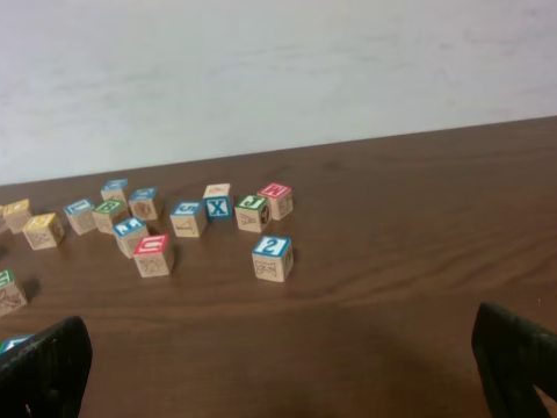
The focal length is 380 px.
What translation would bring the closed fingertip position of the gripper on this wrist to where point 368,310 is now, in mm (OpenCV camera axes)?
(76, 50, 219)

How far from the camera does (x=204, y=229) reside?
0.443m

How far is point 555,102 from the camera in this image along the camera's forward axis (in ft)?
2.006

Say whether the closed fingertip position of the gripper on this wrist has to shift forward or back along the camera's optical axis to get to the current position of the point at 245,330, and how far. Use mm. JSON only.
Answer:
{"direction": "forward", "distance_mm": 214}

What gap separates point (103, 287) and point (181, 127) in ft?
0.994

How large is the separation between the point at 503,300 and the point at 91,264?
1.319 feet

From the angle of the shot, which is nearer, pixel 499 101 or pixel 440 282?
pixel 440 282

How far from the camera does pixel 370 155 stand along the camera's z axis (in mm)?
567

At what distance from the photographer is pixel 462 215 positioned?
413mm

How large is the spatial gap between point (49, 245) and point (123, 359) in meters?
0.222

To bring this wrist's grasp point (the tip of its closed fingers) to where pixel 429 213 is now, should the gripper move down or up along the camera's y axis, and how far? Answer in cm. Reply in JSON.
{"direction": "up", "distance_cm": 3.0}

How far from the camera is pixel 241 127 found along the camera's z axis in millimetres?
599

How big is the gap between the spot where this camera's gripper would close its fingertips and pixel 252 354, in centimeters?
20.9

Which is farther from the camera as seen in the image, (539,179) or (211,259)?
(539,179)

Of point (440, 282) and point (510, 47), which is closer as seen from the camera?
point (440, 282)

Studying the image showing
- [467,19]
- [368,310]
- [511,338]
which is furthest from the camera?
[467,19]

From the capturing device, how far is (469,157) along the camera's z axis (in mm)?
530

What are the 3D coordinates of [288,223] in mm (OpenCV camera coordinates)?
(11, 17, 435)

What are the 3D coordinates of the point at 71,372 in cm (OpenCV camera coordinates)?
(-4.7, 3.7, 8.4)

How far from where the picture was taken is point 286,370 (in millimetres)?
274

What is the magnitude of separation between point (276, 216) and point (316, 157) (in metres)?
0.174

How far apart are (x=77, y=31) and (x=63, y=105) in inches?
4.39

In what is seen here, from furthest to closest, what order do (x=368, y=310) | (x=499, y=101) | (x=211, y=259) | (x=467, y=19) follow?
(x=499, y=101)
(x=467, y=19)
(x=211, y=259)
(x=368, y=310)

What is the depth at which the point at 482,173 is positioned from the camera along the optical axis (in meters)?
0.488

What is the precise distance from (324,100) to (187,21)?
8.99 inches

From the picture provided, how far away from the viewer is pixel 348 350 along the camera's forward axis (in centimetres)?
28.3

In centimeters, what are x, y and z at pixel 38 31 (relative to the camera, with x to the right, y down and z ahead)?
(-33.3, -24.6, 51.2)
